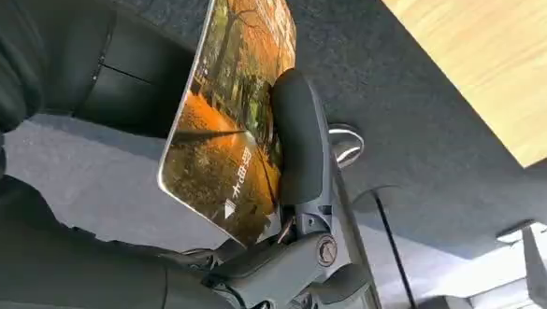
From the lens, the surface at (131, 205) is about 1.8 m away.
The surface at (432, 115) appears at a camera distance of 1.7 m.
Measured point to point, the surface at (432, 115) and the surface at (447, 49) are 1.5 m apart.
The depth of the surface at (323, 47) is 1.3 m.
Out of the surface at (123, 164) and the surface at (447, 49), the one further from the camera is the surface at (123, 164).
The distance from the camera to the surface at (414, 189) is 2.2 m.
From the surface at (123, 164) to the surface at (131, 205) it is 0.3 m.
